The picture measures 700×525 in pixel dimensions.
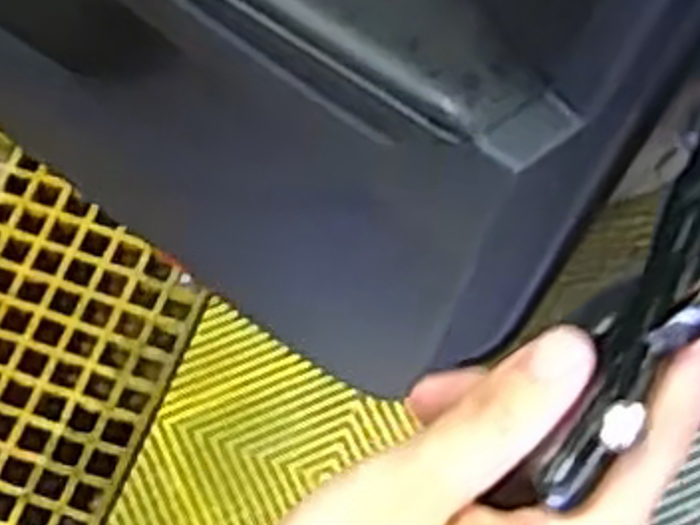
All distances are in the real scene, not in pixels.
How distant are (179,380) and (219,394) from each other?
4.8 cm

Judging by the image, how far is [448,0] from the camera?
0.608 m

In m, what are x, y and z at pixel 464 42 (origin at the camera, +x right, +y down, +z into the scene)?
(0.051, -0.097, 0.602)

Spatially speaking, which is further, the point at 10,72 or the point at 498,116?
the point at 10,72

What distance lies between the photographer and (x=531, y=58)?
0.591m

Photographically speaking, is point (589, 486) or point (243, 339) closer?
point (589, 486)

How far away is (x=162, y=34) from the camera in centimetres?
71.9

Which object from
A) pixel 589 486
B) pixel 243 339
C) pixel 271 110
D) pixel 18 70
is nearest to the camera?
pixel 589 486

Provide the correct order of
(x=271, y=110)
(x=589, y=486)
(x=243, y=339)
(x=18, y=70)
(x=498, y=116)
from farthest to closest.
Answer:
(x=243, y=339)
(x=18, y=70)
(x=271, y=110)
(x=498, y=116)
(x=589, y=486)

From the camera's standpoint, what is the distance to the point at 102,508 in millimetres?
1403

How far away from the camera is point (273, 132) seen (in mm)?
701

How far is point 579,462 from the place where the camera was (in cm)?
32.0

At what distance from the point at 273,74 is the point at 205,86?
0.080m

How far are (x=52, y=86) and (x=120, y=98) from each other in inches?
3.71

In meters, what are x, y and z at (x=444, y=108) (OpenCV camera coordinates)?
(0.042, -0.068, 0.594)

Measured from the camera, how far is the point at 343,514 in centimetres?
31.6

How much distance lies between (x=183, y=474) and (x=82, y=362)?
0.175m

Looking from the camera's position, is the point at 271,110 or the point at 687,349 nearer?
the point at 687,349

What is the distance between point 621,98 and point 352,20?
12.8cm

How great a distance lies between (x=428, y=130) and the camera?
603 millimetres

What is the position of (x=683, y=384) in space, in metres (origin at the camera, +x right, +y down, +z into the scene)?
(0.085, 0.031, 0.337)

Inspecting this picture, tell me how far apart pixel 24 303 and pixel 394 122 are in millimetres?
978

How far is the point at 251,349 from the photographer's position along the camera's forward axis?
148.3 cm
